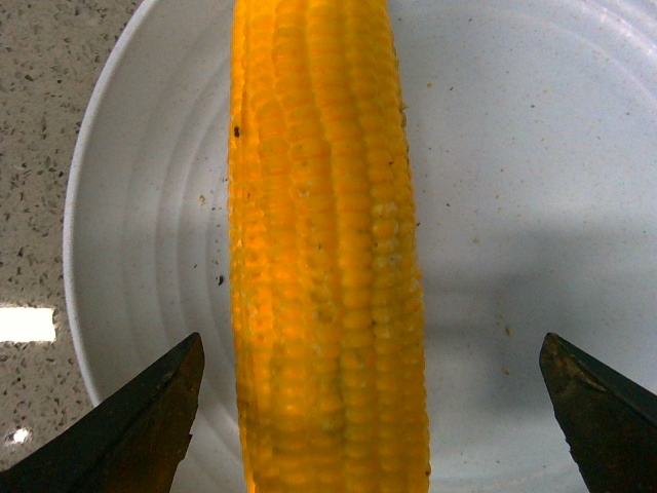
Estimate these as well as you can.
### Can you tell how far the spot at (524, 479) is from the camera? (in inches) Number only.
5.3

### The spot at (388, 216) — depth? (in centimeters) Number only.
8.7

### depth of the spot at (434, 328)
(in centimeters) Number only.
13.3

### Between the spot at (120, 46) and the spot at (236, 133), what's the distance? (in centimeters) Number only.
4.2

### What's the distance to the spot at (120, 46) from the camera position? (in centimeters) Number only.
10.4

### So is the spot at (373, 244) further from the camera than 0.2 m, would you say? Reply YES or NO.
NO

